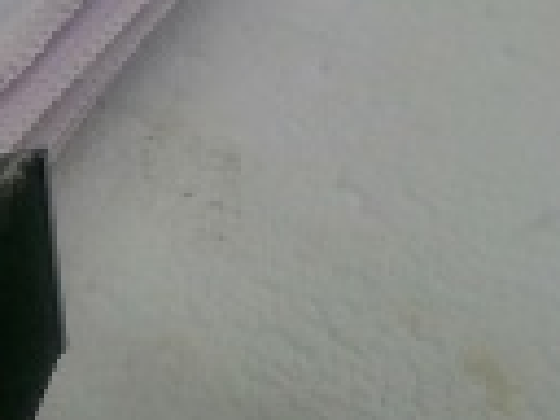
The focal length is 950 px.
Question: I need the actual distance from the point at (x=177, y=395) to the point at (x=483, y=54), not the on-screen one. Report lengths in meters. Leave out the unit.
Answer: 0.094

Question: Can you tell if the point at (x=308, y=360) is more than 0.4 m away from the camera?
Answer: no

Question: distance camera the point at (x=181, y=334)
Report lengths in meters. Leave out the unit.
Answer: 0.154

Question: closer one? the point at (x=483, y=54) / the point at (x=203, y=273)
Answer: point at (x=203, y=273)

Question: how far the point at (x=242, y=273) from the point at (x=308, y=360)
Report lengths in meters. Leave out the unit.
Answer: 0.019

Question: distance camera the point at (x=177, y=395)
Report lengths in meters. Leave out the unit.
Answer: 0.147

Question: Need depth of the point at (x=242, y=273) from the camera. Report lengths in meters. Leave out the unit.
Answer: 0.160

